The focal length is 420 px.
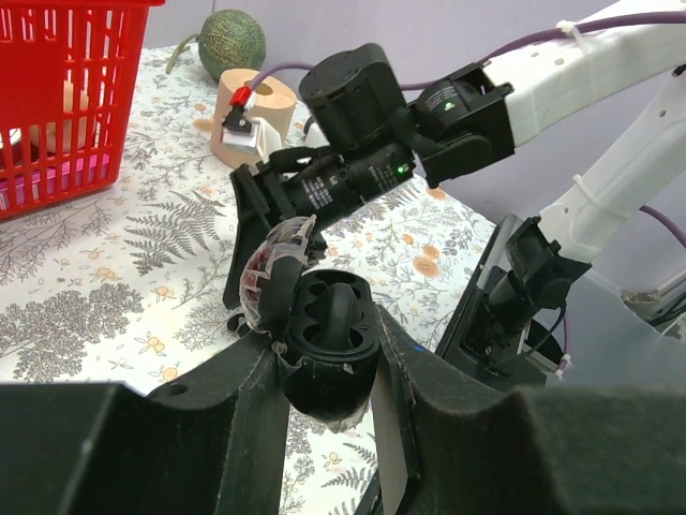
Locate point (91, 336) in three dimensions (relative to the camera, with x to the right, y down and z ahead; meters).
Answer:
(-0.215, 0.066, 0.368)

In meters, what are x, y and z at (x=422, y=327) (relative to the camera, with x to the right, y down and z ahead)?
(0.109, 0.081, 0.517)

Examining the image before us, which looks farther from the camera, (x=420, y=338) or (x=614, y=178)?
(x=420, y=338)

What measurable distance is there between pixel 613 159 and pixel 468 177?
40.0cm

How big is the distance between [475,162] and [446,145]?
2.9 cm

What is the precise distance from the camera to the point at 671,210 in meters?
0.664

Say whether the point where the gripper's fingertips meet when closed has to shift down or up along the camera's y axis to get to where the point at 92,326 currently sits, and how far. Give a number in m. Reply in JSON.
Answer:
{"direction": "down", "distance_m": 0.041}

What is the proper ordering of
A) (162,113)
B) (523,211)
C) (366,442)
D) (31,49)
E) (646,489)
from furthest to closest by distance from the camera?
(523,211)
(162,113)
(31,49)
(366,442)
(646,489)

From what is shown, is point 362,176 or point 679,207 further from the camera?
point 679,207

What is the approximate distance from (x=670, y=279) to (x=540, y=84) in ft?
1.985

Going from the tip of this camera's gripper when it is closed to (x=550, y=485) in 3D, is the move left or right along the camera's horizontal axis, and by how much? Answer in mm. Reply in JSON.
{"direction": "right", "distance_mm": 17}

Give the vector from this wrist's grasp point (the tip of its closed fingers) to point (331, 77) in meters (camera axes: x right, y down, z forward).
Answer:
(-0.001, -0.152, 0.157)

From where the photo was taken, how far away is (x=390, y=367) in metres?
0.089

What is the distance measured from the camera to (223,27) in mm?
691

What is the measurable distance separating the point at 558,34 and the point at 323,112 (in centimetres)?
19.4

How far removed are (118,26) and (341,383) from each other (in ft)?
1.313

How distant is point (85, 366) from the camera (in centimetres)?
34.9

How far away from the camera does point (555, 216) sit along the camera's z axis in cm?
46.4

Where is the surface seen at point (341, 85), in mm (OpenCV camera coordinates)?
(5, -124, 296)

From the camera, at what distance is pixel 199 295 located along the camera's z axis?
1.437 feet

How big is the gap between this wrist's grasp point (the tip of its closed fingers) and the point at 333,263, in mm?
393

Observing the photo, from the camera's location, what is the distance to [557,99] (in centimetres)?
32.3

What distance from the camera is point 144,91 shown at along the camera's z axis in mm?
667

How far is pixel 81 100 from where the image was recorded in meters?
0.384

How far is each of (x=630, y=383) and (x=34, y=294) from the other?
0.731 m

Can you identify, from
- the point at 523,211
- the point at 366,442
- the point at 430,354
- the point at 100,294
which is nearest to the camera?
the point at 366,442

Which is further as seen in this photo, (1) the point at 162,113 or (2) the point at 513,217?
(2) the point at 513,217
